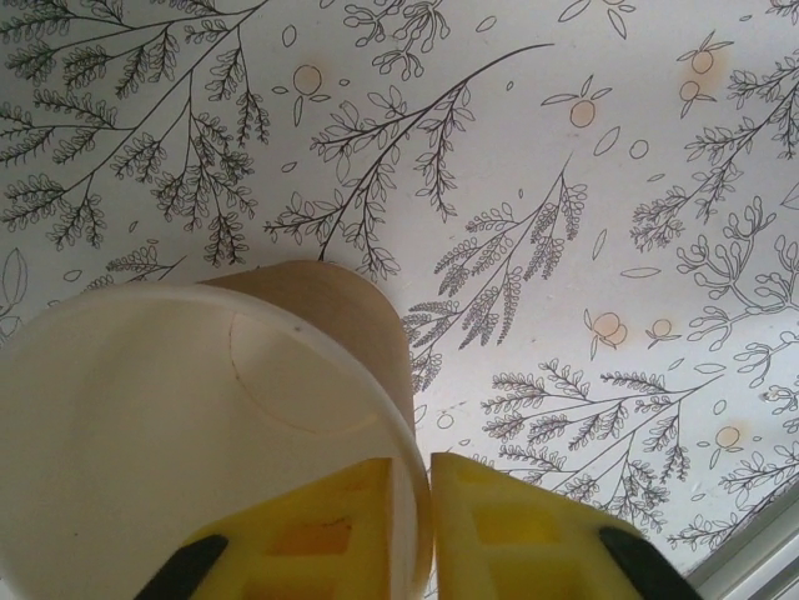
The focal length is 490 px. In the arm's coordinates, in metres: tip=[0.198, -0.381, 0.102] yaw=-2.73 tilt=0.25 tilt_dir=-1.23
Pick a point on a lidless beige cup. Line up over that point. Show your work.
Lidless beige cup: at (165, 409)
Where the gripper would land: (407, 360)
Gap right in the picture: about -0.068 m
Gap up in the picture: about -0.003 m
Picture right, in the arm's axes = (cos(yaw), sin(yaw)) = (cos(-2.73), sin(-2.73)) = (-0.916, -0.400)
Picture up, in the arm's axes = (-sin(yaw), cos(yaw)) = (0.400, -0.916)
Move = gap right * picture right + gap up * picture up = -0.068 * (-0.916, -0.400) + (-0.003) * (0.400, -0.916) = (0.061, 0.030) m
Goal = tip + move = (0.198, -0.381) + (0.061, 0.030) = (0.259, -0.351) m
Length of the move = sqrt(0.061^2 + 0.030^2) = 0.068 m
Lined up before the move (within 0.02 m)? 0.068 >= 0.02, so no
